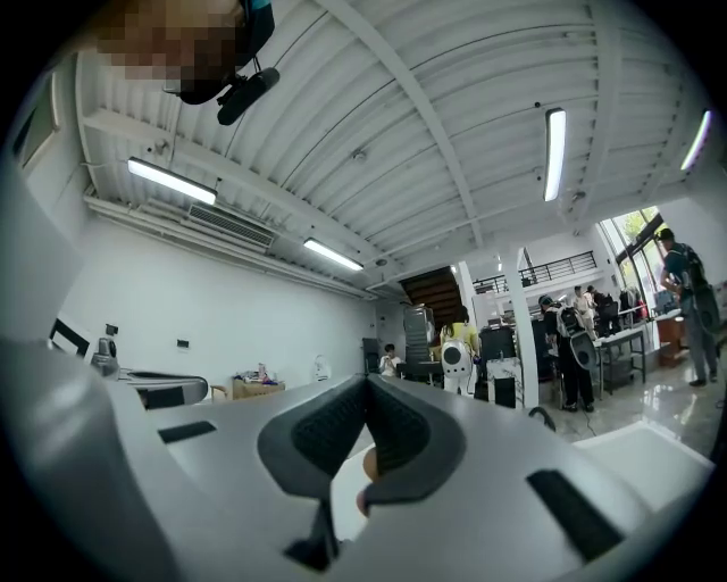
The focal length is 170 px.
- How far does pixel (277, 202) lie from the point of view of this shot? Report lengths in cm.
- Close to 175.5 cm.
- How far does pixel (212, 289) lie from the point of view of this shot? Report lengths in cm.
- Close to 220.5 cm.
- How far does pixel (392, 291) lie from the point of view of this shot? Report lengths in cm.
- Close to 475.6 cm.
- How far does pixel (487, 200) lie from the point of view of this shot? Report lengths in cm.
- Close to 193.9 cm.
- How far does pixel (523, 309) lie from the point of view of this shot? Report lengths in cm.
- Close to 214.2 cm.
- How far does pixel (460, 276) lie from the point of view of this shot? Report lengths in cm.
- Close to 317.9 cm.
